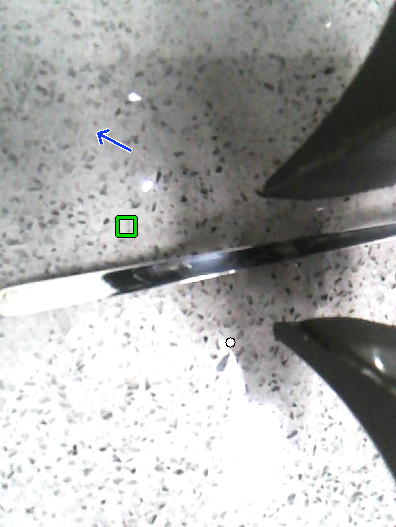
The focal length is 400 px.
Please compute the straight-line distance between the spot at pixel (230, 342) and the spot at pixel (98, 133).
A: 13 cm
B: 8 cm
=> B
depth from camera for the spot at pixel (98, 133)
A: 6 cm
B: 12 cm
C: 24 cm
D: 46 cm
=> B
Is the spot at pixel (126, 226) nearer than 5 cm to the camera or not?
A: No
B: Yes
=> A
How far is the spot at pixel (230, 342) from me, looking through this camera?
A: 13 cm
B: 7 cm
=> A
